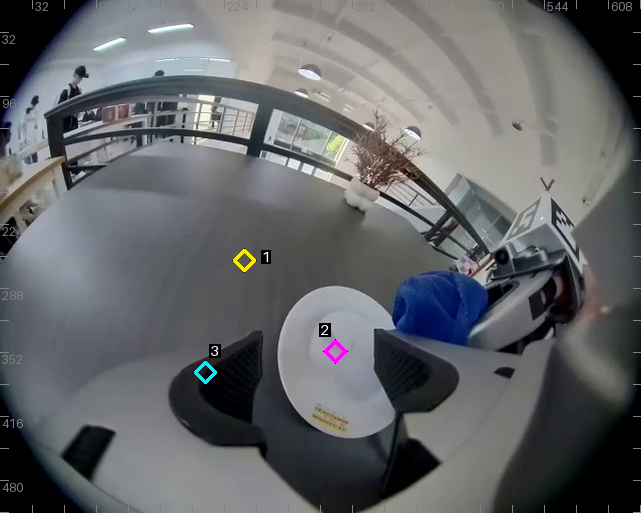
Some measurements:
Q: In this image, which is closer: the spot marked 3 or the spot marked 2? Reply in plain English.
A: Of the spot marked 2 and the spot marked 3, the one nearer the lens is the spot marked 3.
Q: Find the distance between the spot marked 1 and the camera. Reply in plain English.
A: The depth of the spot marked 1 is 0.185 m.
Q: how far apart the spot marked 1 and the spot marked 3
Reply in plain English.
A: The Euclidean distance from the spot marked 1 to the spot marked 3 measures 0.161 m.
